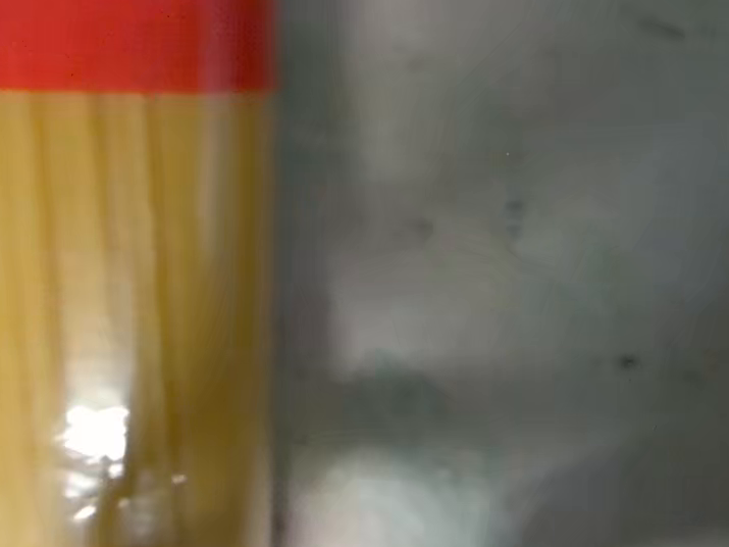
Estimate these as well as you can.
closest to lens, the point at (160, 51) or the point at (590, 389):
the point at (160, 51)
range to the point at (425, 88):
95 mm
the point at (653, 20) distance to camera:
87 mm
